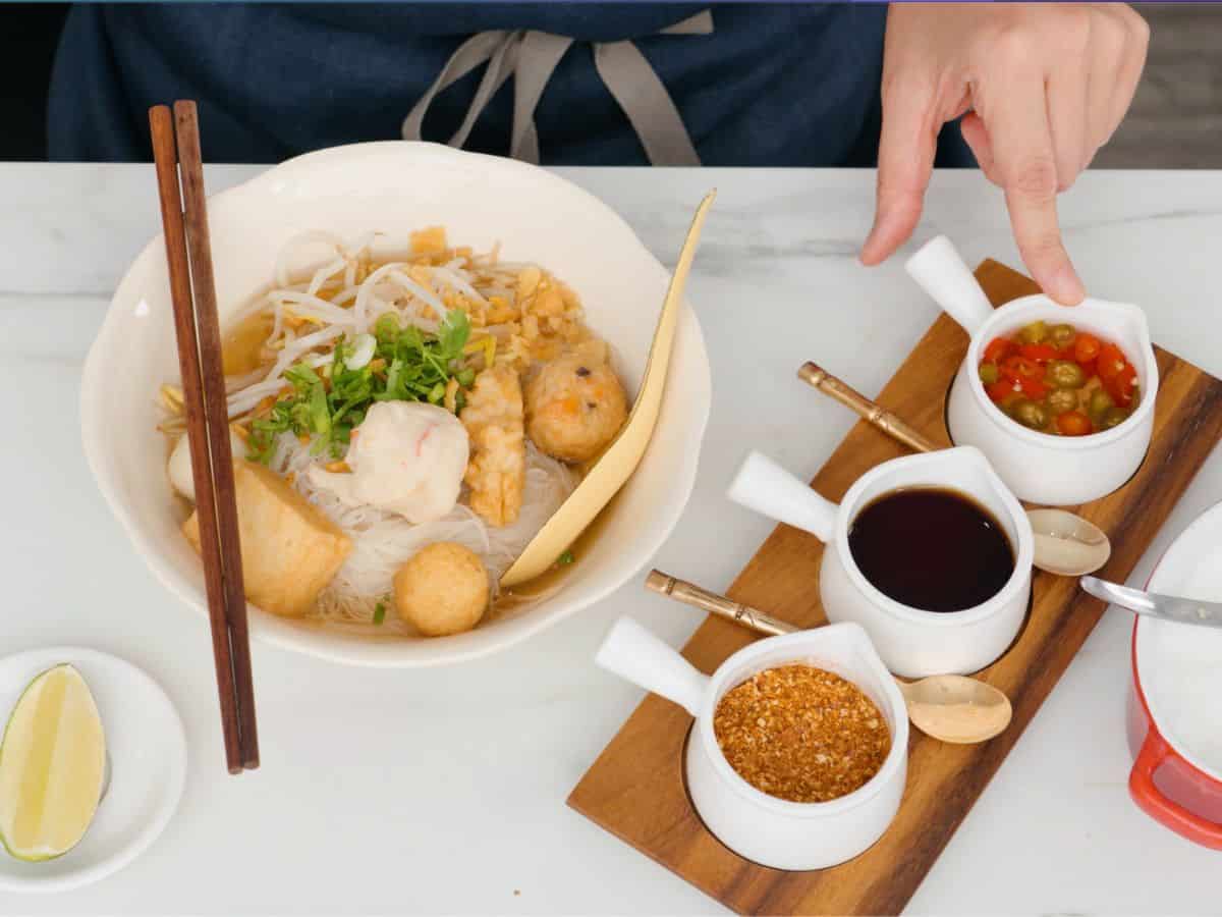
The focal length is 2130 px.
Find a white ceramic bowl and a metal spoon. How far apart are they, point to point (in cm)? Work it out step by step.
White ceramic bowl: at (398, 210), depth ≈ 77.4 cm
Metal spoon: at (924, 698), depth ≈ 71.8 cm
Difference in the image plane ≈ 25.1 cm
Depth difference = 77.4 − 71.8 = 5.6 cm
Distance = √(difference in the image plane² + depth difference²) = √(25.1² + 5.6²) = 25.7 cm
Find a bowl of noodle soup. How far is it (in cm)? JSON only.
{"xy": [340, 308], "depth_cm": 76.9}
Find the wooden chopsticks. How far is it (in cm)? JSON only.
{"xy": [208, 418], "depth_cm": 69.4}
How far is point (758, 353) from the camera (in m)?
0.824
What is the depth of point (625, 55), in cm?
89.8
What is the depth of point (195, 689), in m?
0.741
